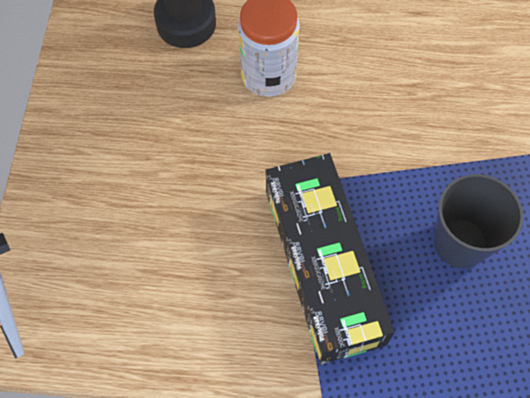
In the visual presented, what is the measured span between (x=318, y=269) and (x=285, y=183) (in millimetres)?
106

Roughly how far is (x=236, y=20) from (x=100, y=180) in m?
0.286

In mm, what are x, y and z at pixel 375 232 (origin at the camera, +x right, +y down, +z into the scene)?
(129, 39, 862)

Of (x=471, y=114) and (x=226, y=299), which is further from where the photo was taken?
(x=471, y=114)

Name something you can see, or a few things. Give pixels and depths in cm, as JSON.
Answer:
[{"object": "jar", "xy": [268, 46], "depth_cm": 84.5}]

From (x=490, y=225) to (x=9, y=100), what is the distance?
130.9 centimetres

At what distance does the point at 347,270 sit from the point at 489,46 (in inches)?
15.50

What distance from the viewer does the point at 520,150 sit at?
90.8 cm

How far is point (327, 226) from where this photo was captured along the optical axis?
0.800 metres

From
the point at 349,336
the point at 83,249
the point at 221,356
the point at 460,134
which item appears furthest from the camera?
the point at 460,134

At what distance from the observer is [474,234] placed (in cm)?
85.6

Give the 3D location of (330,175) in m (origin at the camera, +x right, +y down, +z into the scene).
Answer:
(0.073, -0.026, 0.826)

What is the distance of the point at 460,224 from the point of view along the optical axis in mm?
862

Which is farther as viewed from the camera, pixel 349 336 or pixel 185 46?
pixel 185 46

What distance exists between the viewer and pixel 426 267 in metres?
0.844

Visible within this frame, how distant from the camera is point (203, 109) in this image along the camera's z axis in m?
0.935

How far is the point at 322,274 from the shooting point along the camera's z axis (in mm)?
778

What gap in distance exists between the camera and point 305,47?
0.973 metres
